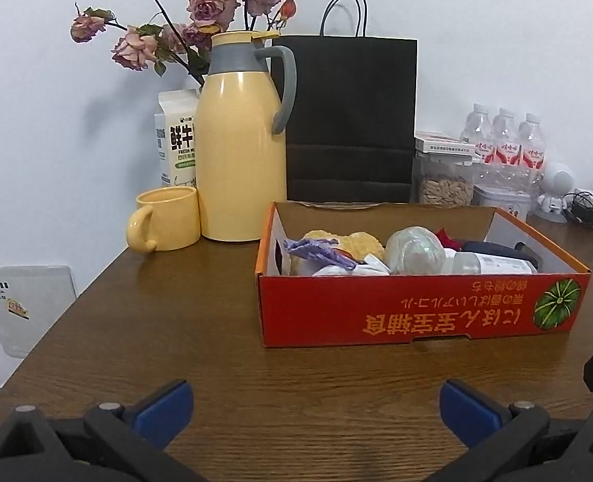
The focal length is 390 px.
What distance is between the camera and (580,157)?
0.733m

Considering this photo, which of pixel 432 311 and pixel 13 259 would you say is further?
pixel 13 259

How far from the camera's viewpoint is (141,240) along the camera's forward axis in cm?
50.4

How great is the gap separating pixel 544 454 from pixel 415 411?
19.7cm

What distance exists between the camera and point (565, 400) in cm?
24.2

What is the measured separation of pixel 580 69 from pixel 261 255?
2.843ft

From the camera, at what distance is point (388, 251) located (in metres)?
0.380

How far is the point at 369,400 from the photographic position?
0.266m

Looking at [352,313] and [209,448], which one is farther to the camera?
[352,313]

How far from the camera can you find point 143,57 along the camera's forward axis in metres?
0.519

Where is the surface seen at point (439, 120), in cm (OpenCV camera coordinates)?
(29.1, -25.7, 74.2)

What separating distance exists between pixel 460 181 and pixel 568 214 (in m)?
0.340

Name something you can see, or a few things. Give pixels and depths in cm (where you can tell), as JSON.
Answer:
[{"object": "black paper bag", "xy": [352, 115], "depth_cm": 64.7}, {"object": "yellow mug", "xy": [164, 218], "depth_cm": 53.4}, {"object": "clear round bottle", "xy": [412, 249]}, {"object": "milk carton", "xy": [175, 144], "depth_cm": 60.7}, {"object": "yellow plush", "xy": [360, 245], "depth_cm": 42.0}, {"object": "yellow jug", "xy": [242, 146], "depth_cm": 52.8}]

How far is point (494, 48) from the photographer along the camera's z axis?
2.206 feet

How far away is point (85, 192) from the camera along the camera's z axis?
82.8 centimetres

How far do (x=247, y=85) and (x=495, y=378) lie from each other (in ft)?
1.541

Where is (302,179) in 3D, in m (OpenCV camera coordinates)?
(0.010, -0.109, 0.688)

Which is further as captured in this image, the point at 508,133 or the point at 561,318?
the point at 508,133
